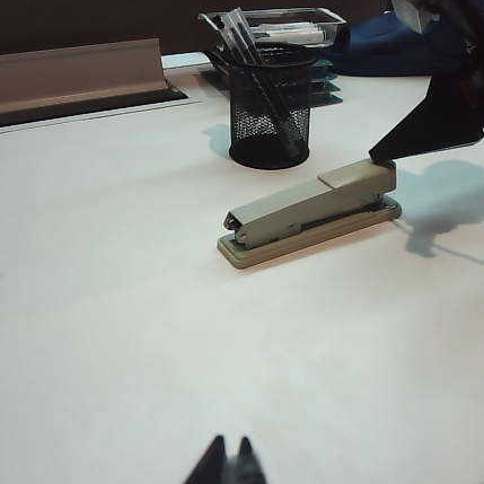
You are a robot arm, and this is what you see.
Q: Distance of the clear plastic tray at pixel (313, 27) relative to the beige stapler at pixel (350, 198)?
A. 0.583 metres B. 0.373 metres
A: B.
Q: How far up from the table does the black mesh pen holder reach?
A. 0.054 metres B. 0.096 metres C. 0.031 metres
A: B.
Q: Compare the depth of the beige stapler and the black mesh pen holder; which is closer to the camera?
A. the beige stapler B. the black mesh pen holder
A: A.
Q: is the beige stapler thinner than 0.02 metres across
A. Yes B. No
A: B.
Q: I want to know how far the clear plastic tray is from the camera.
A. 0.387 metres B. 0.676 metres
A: B.
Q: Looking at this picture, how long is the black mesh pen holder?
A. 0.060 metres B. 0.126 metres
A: B.
